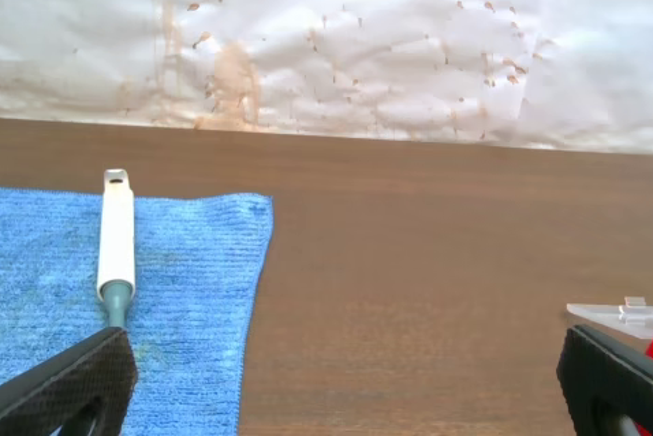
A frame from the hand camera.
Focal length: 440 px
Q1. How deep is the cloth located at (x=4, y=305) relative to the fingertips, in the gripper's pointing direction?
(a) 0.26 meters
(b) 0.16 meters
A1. (b) 0.16 meters

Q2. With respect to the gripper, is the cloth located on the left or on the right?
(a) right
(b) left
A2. (b) left

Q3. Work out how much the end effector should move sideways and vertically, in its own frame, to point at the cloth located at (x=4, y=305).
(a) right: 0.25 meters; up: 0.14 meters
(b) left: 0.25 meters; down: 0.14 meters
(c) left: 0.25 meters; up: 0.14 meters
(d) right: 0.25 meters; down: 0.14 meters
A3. (b) left: 0.25 meters; down: 0.14 meters

